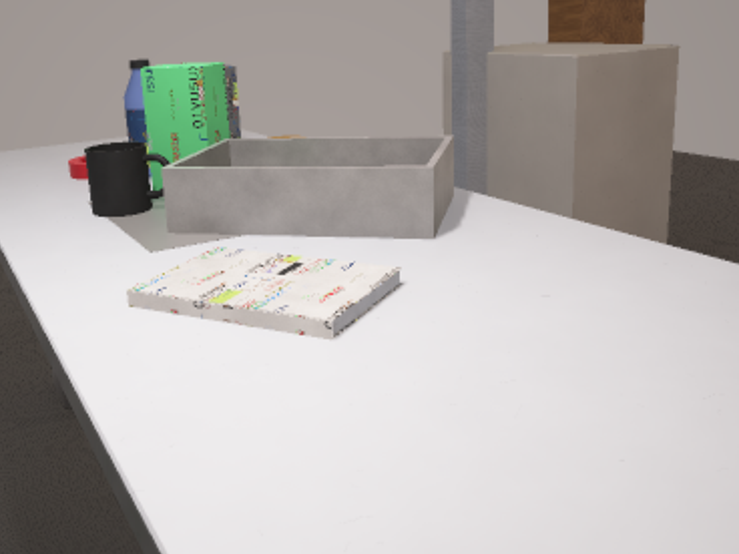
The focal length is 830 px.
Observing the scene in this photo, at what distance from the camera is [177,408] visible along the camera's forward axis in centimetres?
51.4

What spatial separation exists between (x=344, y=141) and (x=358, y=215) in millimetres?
205

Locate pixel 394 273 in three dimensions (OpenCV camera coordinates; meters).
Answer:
(0.021, -0.003, 0.710)

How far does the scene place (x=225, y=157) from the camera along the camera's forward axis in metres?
1.06

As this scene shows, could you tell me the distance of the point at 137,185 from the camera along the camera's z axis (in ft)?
3.28

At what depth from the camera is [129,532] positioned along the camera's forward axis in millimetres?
1833

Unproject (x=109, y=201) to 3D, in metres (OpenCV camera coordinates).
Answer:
(-0.321, -0.093, 0.992)

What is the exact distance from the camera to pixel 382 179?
0.85 meters

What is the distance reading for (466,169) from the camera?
2.23 metres

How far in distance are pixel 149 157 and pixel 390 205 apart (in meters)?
0.34

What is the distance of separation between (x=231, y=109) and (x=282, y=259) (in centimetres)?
58.5

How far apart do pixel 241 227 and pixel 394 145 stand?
0.24m

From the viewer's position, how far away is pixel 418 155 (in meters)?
1.03

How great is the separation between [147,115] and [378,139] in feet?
1.04

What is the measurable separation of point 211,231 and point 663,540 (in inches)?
24.52

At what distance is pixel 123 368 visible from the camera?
22.56 inches

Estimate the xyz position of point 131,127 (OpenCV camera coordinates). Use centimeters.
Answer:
(-36.0, -22.7, 121.5)

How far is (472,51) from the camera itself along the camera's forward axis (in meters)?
2.14
